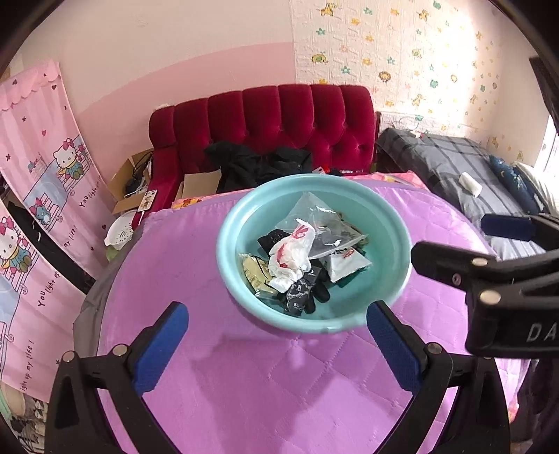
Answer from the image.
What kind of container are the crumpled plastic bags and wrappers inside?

Basin

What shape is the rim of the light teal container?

Round

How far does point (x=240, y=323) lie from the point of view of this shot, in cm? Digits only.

30.4

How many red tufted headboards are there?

Just one

